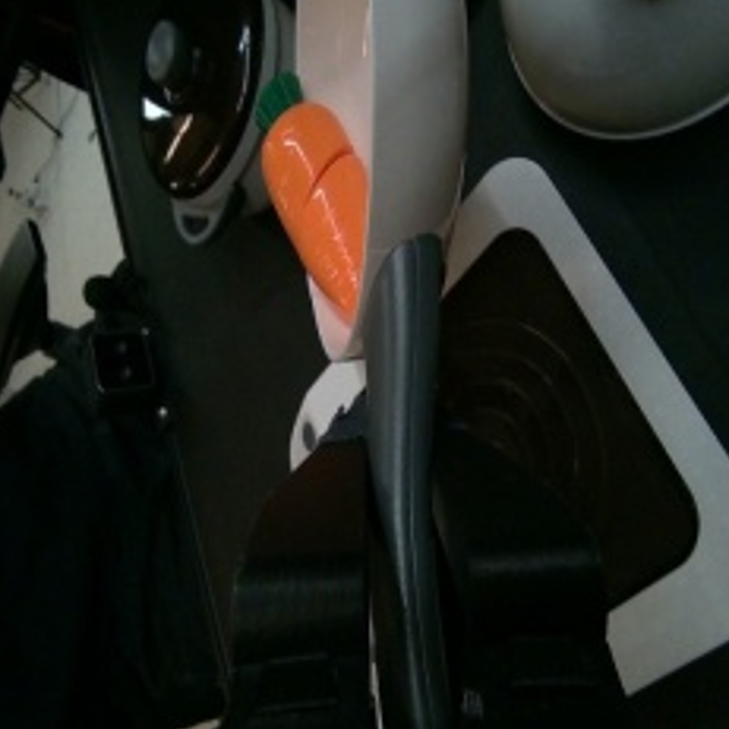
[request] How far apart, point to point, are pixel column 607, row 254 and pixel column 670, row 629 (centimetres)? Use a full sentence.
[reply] Going straight from pixel column 607, row 254 to pixel column 670, row 629 covers 10.8 centimetres.
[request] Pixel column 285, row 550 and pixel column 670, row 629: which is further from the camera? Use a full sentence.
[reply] Between pixel column 285, row 550 and pixel column 670, row 629, the object deeper in the scene is pixel column 670, row 629.
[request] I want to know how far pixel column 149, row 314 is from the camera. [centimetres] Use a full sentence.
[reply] In camera coordinates, pixel column 149, row 314 has a depth of 43.2 centimetres.
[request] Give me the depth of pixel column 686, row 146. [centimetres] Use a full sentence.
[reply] From the look of it, pixel column 686, row 146 is 19.0 centimetres from the camera.
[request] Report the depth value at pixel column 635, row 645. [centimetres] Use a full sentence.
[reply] From where the picture was taken, pixel column 635, row 645 is about 17.5 centimetres away.
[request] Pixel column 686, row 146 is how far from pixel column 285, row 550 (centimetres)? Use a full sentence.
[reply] The 3D distance between pixel column 285, row 550 and pixel column 686, row 146 comes to 19.7 centimetres.
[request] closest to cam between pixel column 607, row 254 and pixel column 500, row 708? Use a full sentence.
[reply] Of pixel column 500, row 708 and pixel column 607, row 254, the one nearer the lens is pixel column 500, row 708.
